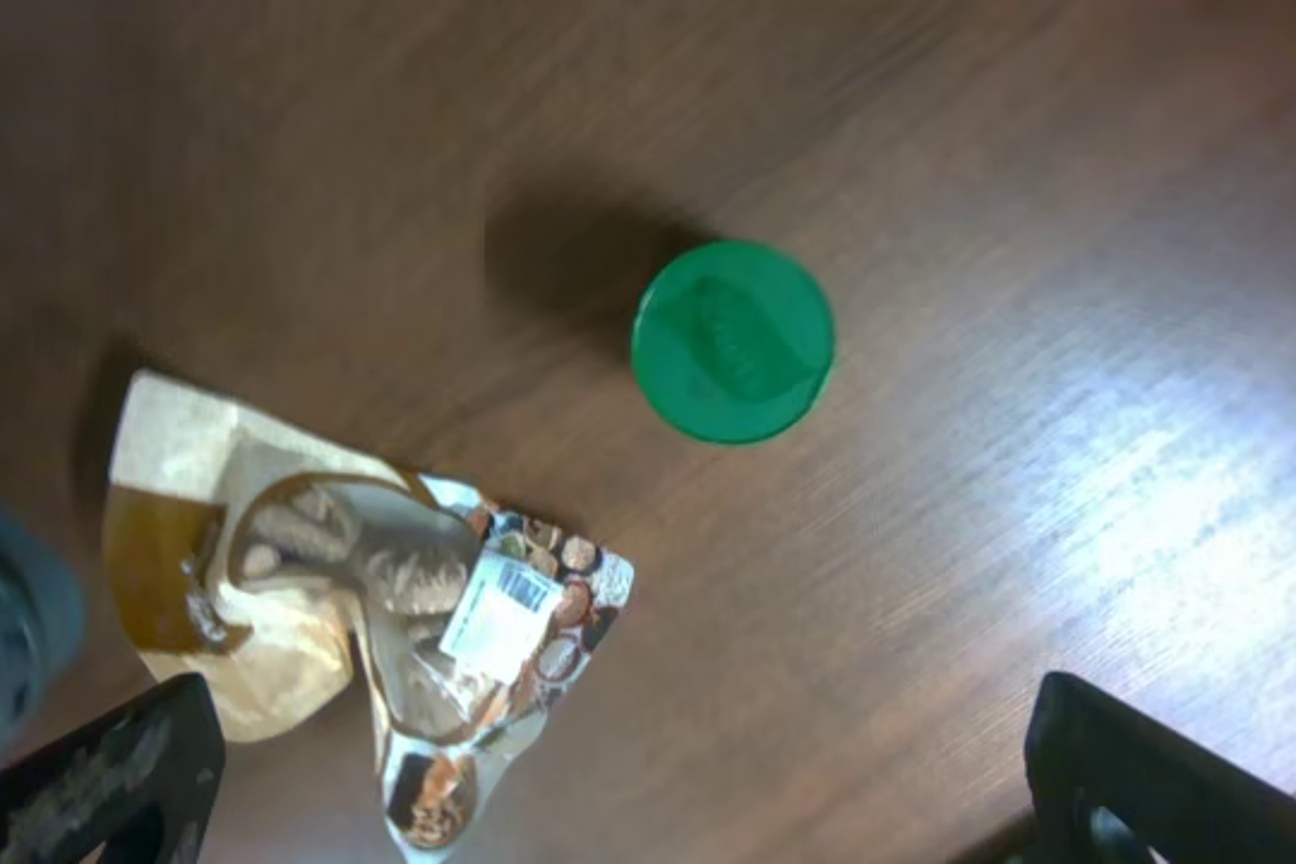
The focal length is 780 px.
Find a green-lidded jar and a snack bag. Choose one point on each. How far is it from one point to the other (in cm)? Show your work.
Green-lidded jar: pixel (730, 325), depth ≈ 24.8 cm
Snack bag: pixel (289, 550), depth ≈ 31.6 cm
Gap across the image ≈ 19.0 cm
Depth gap = 31.6 - 24.8 = 6.8 cm
Total distance = √(gap across the image² + depth gap²) = √(19.0² + 6.8²) = 20.2 cm
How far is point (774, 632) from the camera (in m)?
0.360
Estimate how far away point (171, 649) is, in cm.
29.9
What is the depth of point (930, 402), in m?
0.334
